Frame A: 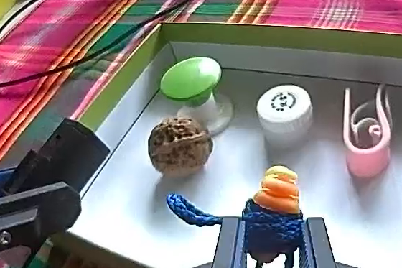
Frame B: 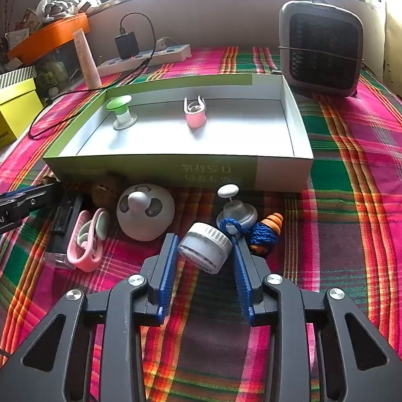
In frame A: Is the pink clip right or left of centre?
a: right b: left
a: right
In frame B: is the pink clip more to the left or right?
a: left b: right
a: left
